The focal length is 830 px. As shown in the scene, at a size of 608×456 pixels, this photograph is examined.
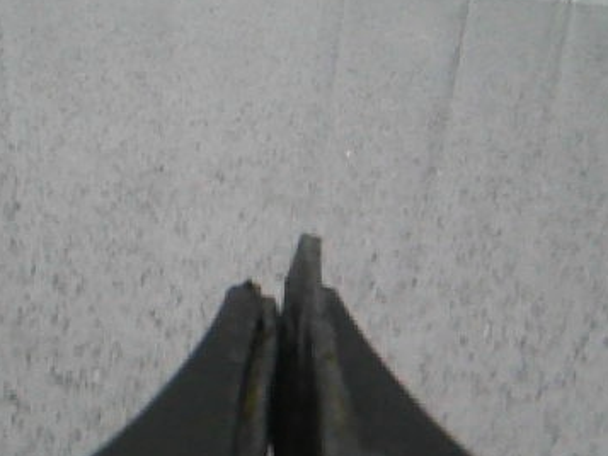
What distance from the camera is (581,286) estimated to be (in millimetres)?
322

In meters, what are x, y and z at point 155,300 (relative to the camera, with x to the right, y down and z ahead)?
(-0.050, 0.024, 0.286)

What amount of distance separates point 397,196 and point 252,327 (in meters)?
0.274

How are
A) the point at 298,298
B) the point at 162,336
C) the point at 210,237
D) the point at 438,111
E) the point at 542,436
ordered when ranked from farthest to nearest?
1. the point at 438,111
2. the point at 210,237
3. the point at 162,336
4. the point at 542,436
5. the point at 298,298

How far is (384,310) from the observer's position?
0.295 m

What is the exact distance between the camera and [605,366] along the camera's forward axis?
0.279 metres

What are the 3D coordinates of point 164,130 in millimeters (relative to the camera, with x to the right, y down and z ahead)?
(-70, -49, 416)

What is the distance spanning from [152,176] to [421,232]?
120 mm

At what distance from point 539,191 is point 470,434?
0.180m

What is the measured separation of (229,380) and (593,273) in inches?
10.55

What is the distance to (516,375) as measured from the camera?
27.1 centimetres

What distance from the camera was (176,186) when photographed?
0.363 meters

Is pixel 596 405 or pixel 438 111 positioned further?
pixel 438 111

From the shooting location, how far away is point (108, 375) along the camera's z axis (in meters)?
0.250

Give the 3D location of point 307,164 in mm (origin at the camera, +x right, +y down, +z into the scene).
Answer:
(2, -30, 396)

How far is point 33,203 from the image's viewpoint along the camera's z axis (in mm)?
336

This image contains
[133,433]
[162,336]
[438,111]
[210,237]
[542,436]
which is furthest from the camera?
[438,111]

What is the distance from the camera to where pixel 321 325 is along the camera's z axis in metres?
0.106

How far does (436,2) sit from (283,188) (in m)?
0.415

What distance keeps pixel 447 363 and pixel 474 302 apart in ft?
0.133

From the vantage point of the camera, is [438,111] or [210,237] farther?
[438,111]

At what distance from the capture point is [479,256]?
33.5cm
